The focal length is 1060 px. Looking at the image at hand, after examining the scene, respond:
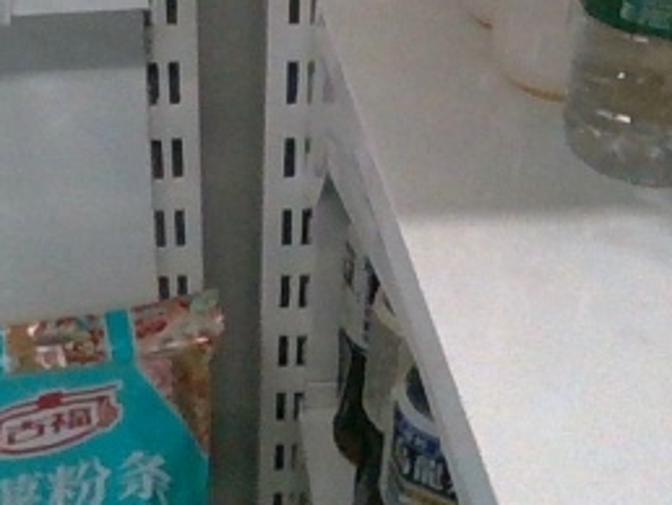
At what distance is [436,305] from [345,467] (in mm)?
362

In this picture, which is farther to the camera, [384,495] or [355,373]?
[355,373]

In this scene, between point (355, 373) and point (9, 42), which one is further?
point (355, 373)

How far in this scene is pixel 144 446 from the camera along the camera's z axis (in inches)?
21.46

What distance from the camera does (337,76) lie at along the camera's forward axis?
0.481m

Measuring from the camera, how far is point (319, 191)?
0.621 meters

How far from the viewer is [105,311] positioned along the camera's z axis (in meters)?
0.643

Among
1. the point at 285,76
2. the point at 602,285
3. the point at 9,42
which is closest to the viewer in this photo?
the point at 602,285

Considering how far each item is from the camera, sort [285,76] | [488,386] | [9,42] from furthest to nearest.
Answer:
[285,76] → [9,42] → [488,386]

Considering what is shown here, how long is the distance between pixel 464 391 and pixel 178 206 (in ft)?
1.130

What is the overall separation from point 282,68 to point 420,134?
166mm

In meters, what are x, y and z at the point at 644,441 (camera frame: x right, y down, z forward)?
(0.082, 0.050, 0.297)

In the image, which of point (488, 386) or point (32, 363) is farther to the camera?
point (32, 363)

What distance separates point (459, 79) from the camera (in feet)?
1.544

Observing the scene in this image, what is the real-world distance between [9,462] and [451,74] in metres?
0.300

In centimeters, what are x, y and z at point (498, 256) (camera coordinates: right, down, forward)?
(5.4, 0.0, 36.3)

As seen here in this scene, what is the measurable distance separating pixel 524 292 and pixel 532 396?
0.157 ft

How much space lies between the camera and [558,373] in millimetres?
316

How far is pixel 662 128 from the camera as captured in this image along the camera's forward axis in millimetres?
387

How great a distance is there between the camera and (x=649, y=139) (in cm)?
39.2

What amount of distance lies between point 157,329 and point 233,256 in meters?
0.067

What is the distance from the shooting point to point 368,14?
525 millimetres

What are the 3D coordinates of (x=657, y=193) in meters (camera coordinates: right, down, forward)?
(0.117, -0.023, 0.398)
